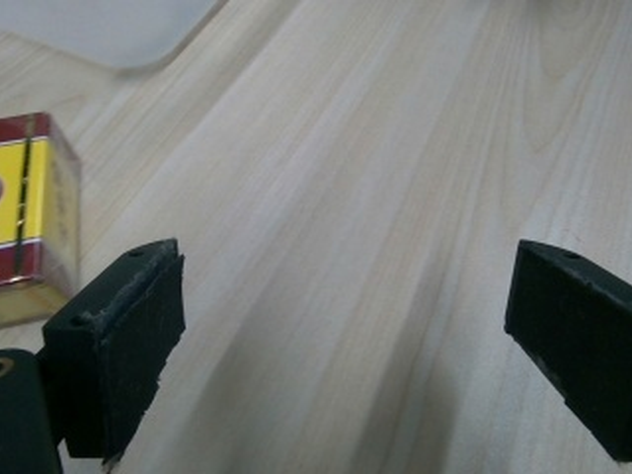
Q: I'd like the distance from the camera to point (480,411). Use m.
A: 0.116 meters.
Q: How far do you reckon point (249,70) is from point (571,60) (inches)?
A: 5.5 inches.
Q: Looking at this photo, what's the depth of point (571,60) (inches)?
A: 7.4 inches.
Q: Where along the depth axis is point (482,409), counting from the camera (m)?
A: 0.116 meters.
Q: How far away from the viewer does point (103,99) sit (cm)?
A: 16.6 centimeters.
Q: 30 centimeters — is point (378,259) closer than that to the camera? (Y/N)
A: Y.
